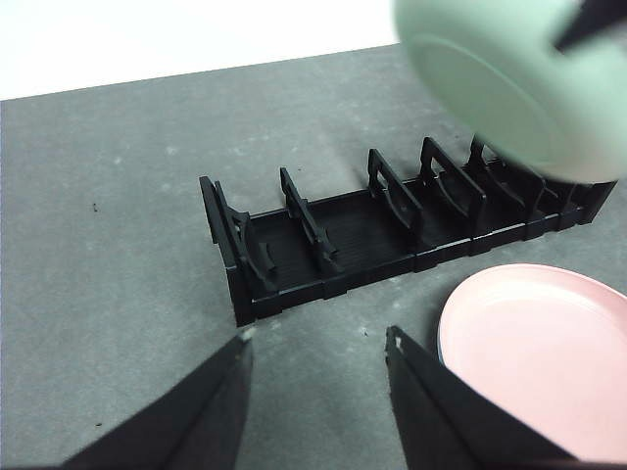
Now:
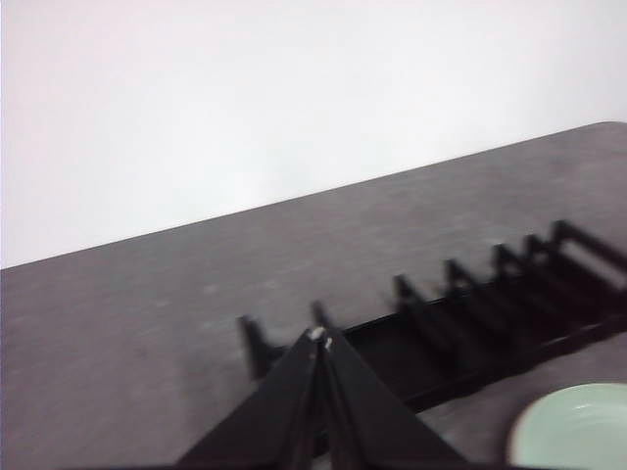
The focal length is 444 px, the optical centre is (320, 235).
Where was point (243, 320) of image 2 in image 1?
[206, 180]
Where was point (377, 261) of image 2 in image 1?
[351, 137]
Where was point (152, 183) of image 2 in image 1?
[105, 25]
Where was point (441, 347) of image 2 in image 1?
[404, 223]
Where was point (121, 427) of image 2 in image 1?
[76, 277]
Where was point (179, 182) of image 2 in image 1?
[137, 27]
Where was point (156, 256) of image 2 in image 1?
[111, 110]
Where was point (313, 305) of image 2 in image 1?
[279, 172]
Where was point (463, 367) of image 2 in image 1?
[424, 243]
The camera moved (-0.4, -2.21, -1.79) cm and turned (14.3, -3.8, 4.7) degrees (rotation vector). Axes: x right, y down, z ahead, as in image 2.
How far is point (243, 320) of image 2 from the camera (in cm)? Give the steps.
Same point in image 1: (206, 180)
Lens distortion: small
Without the rotation = (206, 180) rotated by (-14.3, 3.8, -4.7) degrees = (237, 300)
Parallax in y = 300 - 320 = -20 px
Pixels from centre = 300 - 235 = 65 px
Depth = (focal length * move down - pixels from centre * move ahead) / parallax = (444 * (-2.21) - 65 * (-1.79)) / (-20) = (-981.24 - (-116.35)) / (-20) = -864.89 / (-20) = 43.2 cm
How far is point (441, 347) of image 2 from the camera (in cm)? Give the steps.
Same point in image 1: (404, 223)
Lens distortion: small
Without the rotation = (404, 223) rotated by (-14.3, 3.8, -4.7) degrees = (441, 328)
Parallax in y = 328 - 347 = -19 px
Pixels from centre = 328 - 235 = 93 px
Depth = (focal length * move down - pixels from centre * move ahead) / parallax = (444 * (-2.21) - 93 * (-1.79)) / (-19) = (-981.24 - (-166.47)) / (-19) = -814.77 / (-19) = 42.9 cm
